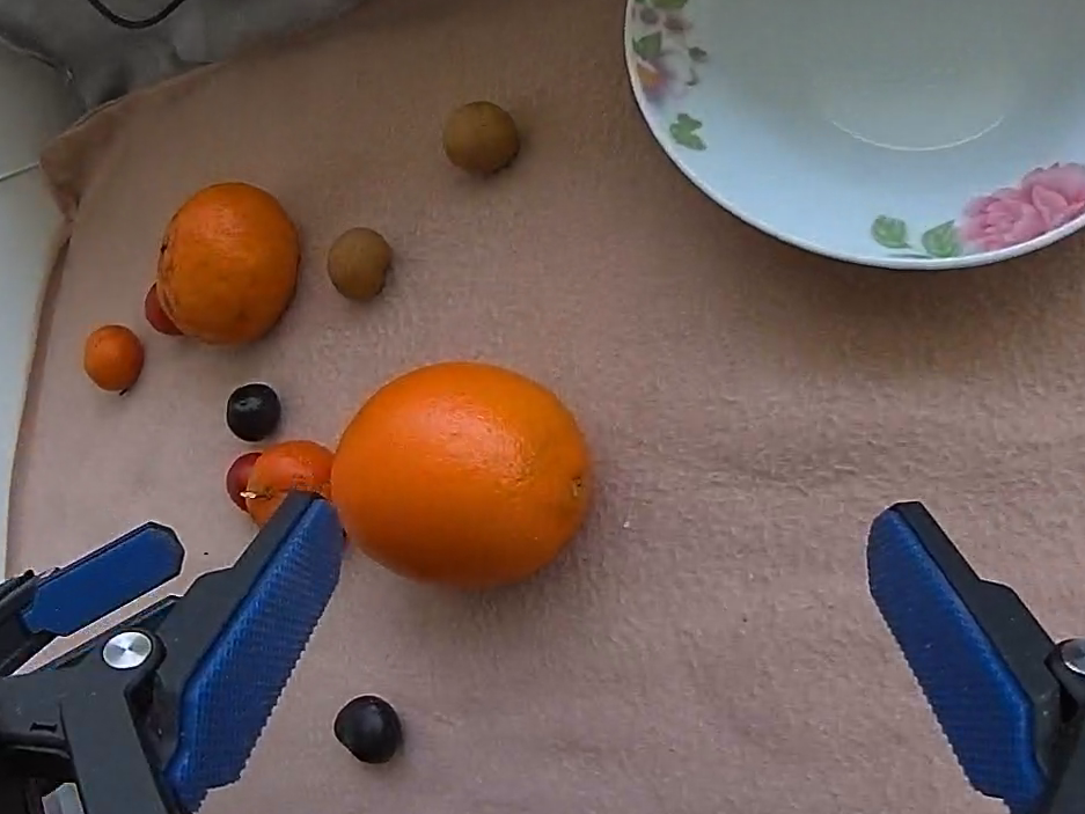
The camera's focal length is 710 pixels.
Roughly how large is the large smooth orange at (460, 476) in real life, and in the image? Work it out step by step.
Actual span ~ 6.1 cm
Opposite edges: (460, 363), (460, 586)
Apparent span = 586 - 363 = 223 px
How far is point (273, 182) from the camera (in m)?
0.318
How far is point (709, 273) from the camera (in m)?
0.214
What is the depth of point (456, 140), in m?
0.246
